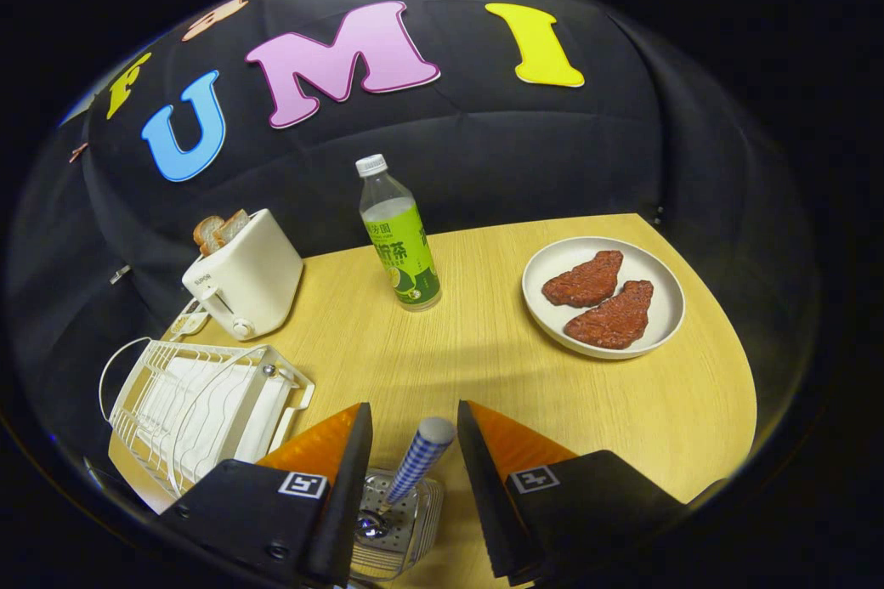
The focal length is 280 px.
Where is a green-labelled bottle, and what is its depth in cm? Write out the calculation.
Pixel: (399, 243)
Edges: (371, 242), (421, 220)
Size in pixels = √((421 − 371)² + (242 − 220)²) = 55 px
Physical size ≈ 5.8 cm
Depth = focal length × physical size / size in pixels = 280 × 5.8 / 55 = 29.5 cm
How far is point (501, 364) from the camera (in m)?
0.254
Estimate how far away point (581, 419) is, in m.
0.181
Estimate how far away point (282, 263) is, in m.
0.445
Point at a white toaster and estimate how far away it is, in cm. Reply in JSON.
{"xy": [246, 276], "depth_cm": 33.6}
